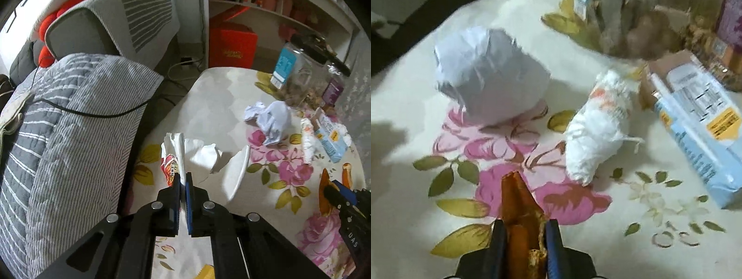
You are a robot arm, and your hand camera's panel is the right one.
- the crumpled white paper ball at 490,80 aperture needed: 6 cm
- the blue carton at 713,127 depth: 18 cm
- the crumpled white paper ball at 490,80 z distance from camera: 20 cm
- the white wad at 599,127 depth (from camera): 19 cm
